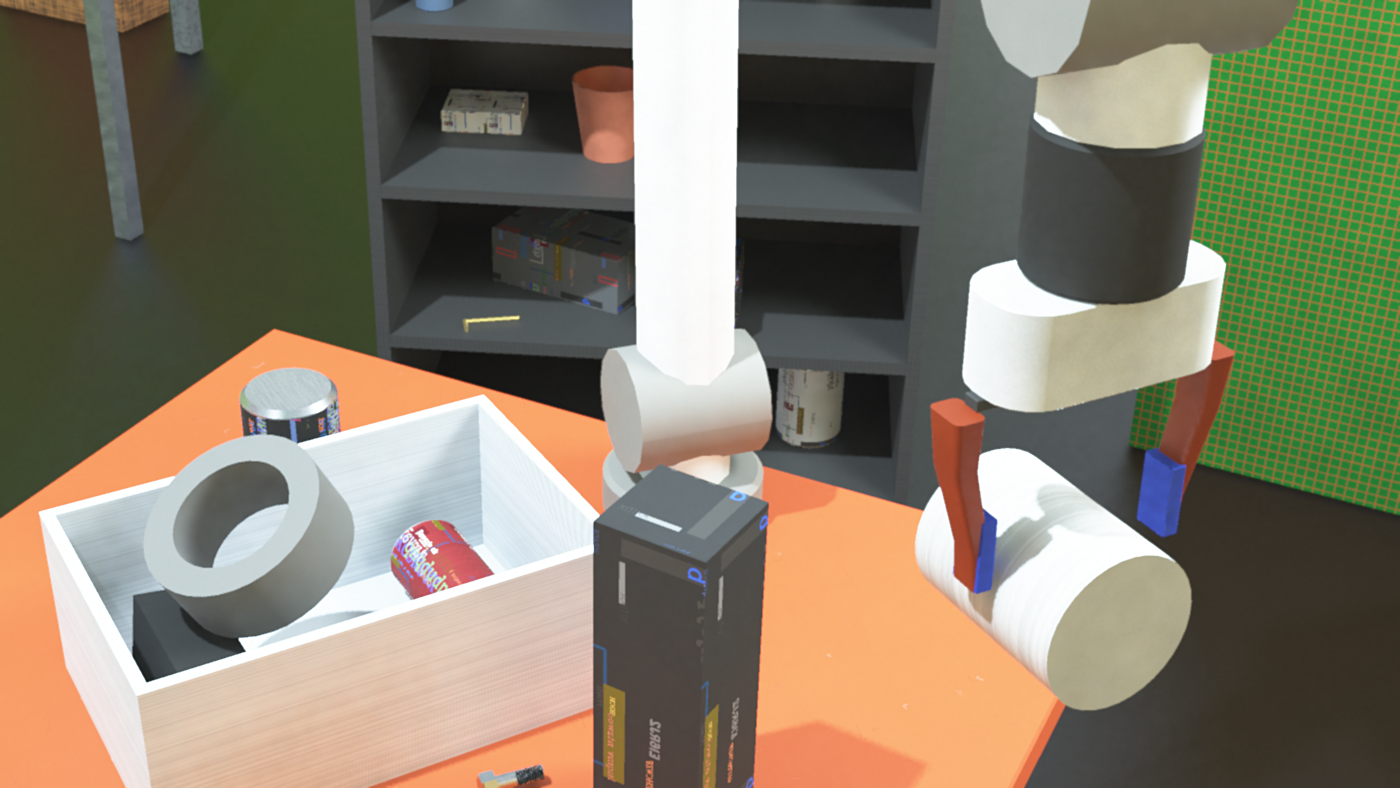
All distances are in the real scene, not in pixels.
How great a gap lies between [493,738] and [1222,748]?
3.972 feet

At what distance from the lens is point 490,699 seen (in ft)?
3.879

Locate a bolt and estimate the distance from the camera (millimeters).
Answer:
(510,777), 1156 millimeters

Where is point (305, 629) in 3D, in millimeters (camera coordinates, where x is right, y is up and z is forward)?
(-262, -156, 1288)

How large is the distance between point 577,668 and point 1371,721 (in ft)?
4.340

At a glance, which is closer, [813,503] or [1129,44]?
[1129,44]

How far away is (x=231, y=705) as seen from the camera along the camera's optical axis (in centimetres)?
108.1

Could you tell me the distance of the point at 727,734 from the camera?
3.591 ft

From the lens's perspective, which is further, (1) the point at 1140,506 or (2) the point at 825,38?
(2) the point at 825,38

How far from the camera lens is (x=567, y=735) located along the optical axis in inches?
47.56

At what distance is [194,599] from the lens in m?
1.122

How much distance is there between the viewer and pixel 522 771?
45.73 inches

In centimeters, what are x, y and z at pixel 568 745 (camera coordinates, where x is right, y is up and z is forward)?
(-8.1, -21.7, 120.0)

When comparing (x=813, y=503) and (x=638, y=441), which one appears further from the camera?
(x=813, y=503)

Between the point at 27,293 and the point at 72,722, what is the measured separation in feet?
6.407

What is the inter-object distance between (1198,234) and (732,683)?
161.4 centimetres

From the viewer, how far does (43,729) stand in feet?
3.935

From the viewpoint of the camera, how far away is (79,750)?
118.4 centimetres
